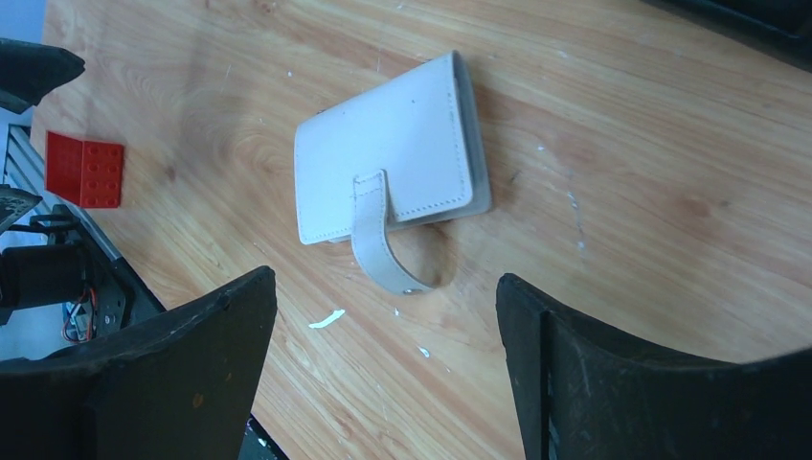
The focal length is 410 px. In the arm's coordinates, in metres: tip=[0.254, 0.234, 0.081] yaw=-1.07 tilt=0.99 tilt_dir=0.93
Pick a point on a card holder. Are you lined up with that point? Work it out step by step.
Card holder: at (390, 170)
Where the gripper would land if it went straight down: (463, 261)
Offset right in the picture ≈ -0.024 m
Offset up in the picture ≈ 0.045 m
Picture right, in the arm's axes = (cos(yaw), sin(yaw)) = (cos(-1.07), sin(-1.07)) = (0.480, -0.877)
Picture up, in the arm's axes = (-sin(yaw), cos(yaw)) = (0.877, 0.480)
Move = offset right * picture right + offset up * picture up = -0.024 * (0.480, -0.877) + 0.045 * (0.877, 0.480) = (0.028, 0.043) m
New position = tip + move = (0.254, 0.234) + (0.028, 0.043) = (0.282, 0.277) m
Distance to move = sqrt(0.028^2 + 0.043^2) = 0.051 m
Lined up (within 0.02 m)? 0.051 >= 0.02, so no
